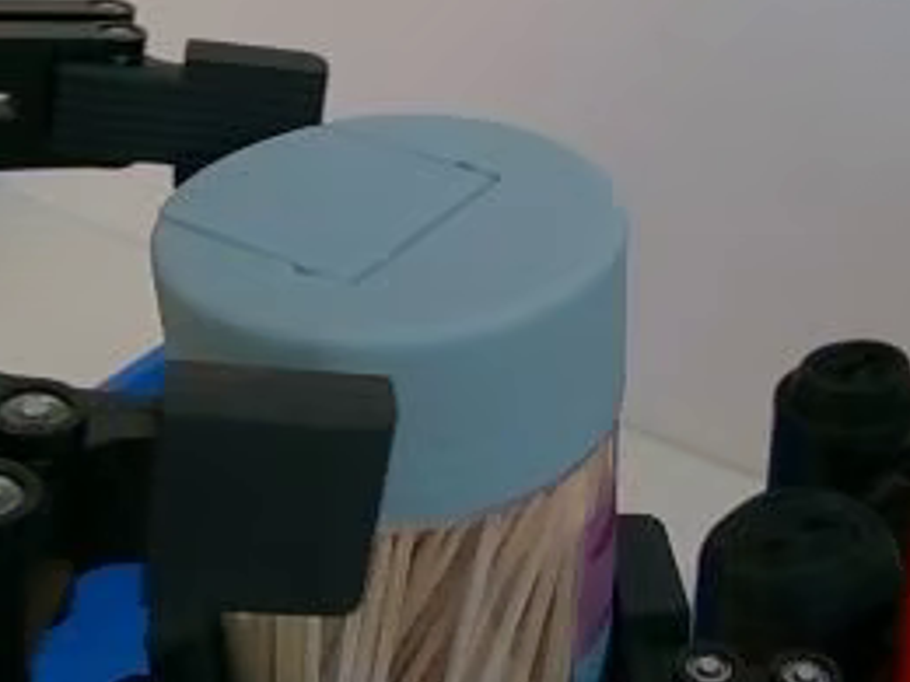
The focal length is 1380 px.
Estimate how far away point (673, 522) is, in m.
0.548
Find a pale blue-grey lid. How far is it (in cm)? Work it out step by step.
Position in the image: (439, 253)
Edge pixels: (162, 320), (624, 320)
Span in pixels = 624 − 162 = 462 px
True span ≈ 4.3 cm
Distance = focal length × true span ÷ span in pixels = 1380 × 4.3 ÷ 462 = 12.8 cm
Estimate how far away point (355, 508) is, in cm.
10.7
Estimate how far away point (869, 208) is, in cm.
49.8
